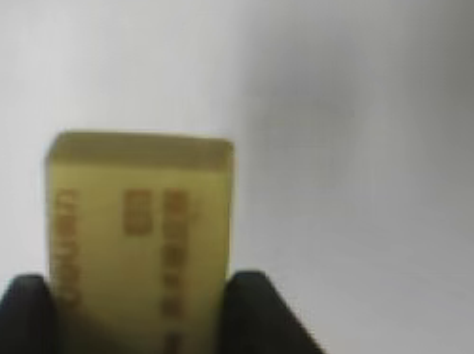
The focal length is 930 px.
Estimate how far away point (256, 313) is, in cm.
10.5
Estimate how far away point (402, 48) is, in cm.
17.5
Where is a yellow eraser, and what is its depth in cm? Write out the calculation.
Pixel: (143, 265)
Endpoints: (49, 270), (229, 277)
Size in pixels = sqrt((229 - 49)**2 + (277 - 270)**2) = 180 px
True size ~ 2.1 cm
Depth = focal length * true size / size in pixels = 930 * 2.1 / 180 = 10.8 cm
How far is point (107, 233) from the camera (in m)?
0.11
